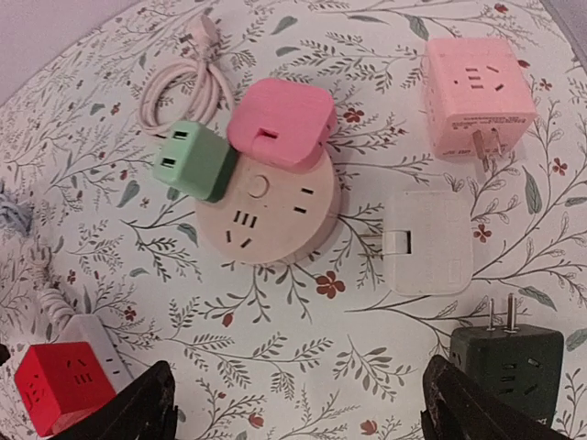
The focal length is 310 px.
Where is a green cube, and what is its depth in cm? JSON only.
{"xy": [196, 160], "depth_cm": 17.5}
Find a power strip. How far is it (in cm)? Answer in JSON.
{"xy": [84, 327], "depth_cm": 22.7}
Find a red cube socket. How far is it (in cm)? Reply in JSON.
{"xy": [64, 385], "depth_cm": 16.2}
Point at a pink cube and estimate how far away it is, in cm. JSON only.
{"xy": [478, 91], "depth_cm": 14.5}
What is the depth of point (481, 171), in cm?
19.1
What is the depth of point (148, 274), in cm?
24.8
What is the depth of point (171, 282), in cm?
23.9
